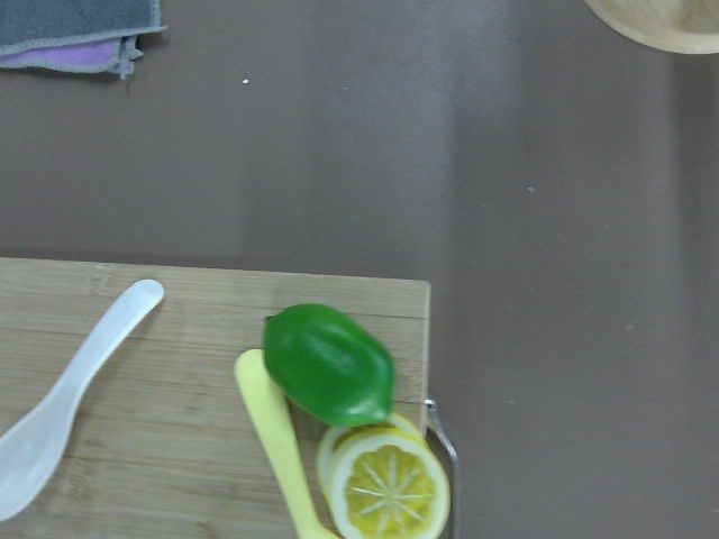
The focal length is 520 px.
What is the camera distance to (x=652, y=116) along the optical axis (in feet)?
0.963

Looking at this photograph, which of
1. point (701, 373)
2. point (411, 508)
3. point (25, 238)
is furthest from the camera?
point (25, 238)

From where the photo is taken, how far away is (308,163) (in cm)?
31.0

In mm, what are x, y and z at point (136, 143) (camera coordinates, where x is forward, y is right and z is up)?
(322, -139, 77)

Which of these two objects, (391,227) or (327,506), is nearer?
(327,506)

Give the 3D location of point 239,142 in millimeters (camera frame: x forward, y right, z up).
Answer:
(315, -73, 76)

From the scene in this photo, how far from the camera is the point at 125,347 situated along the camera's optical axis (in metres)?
0.292

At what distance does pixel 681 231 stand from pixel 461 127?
135 millimetres

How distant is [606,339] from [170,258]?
0.833 feet

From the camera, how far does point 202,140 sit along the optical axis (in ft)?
1.043

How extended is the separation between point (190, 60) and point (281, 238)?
129 mm

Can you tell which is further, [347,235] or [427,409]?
[347,235]

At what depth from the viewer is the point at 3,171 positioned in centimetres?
32.9

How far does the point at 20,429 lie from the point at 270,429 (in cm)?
13.9

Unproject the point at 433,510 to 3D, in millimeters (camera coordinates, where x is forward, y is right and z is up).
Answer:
(250, 35, -117)

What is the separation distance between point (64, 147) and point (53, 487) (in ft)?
0.664

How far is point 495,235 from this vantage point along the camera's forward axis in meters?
0.295

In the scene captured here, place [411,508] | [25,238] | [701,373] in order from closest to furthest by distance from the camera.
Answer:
1. [411,508]
2. [701,373]
3. [25,238]

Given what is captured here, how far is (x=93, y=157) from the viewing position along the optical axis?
0.324 m

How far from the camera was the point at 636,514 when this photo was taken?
0.896 ft

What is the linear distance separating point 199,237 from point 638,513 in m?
0.287

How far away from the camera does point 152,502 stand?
0.280m

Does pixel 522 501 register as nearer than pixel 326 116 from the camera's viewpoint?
Yes
